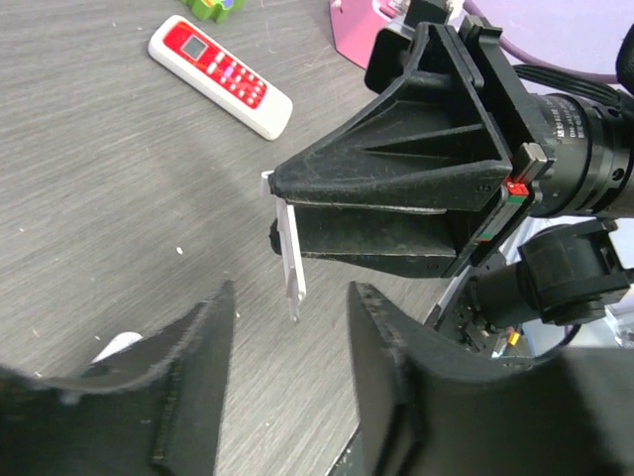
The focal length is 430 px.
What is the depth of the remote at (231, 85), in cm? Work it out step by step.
Actual size ~ 13.5 cm
Edge pixels: (157, 29), (285, 125)
Apparent size = sqrt((285 - 157)**2 + (125 - 29)**2) = 160 px
Depth = focal length * actual size / apparent size = 430 * 13.5 / 160 = 36.3 cm
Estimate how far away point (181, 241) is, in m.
0.311
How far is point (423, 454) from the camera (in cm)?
6.2
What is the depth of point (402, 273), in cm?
19.1
